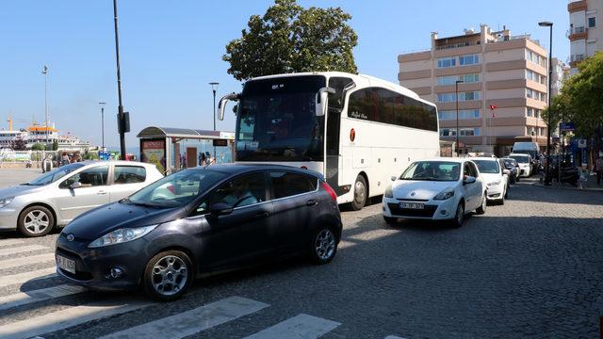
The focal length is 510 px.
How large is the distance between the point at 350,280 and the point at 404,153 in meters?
11.6

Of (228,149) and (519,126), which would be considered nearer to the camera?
(228,149)

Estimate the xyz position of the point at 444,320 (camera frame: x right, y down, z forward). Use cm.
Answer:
(144, 152, 511)

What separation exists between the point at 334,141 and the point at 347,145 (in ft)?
2.41

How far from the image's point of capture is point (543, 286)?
639cm

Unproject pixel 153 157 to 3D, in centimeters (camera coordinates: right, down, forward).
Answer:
(-664, -53, 2273)

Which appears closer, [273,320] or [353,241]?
[273,320]

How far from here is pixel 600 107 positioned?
2714 centimetres

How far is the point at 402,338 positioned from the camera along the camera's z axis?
15.1 feet

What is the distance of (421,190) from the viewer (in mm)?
11102

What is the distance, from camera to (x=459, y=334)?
15.5 ft

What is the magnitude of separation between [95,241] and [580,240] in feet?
28.4

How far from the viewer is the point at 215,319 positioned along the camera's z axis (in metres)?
5.07

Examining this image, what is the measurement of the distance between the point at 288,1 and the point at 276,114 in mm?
17363

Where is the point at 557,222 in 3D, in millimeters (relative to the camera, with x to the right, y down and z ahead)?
(6090, 1267, 12094)

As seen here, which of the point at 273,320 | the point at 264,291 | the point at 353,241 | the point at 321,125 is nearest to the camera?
the point at 273,320

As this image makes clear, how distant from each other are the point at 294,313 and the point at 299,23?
79.9 feet

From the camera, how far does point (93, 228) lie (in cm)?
565

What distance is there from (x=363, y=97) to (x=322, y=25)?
14.7m

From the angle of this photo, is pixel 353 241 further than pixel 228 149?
No

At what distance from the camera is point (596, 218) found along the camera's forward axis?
12836 millimetres

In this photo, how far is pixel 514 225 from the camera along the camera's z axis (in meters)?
11.6

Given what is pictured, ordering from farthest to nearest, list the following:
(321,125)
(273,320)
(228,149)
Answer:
(228,149), (321,125), (273,320)
